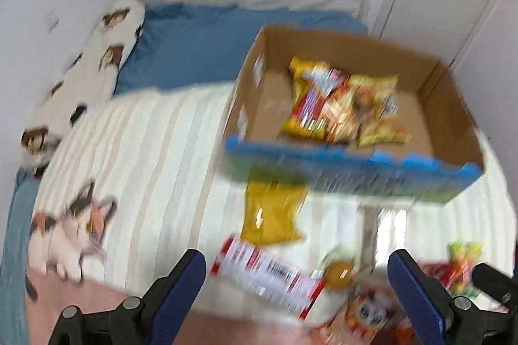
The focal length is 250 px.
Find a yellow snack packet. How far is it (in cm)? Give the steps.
Location: (272, 205)
Edge pixels: (245, 213), (295, 215)
Apparent size = sqrt((295 - 245)^2 + (215 - 213)^2) = 50 px
True size: about 6.4 cm
Distance = focal length * true size / apparent size = 250 * 6.4 / 50 = 32.0 cm
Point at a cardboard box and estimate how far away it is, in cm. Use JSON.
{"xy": [407, 167], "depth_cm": 24.5}
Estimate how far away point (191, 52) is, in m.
0.95
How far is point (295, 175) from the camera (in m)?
0.29
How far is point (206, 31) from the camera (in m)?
1.03
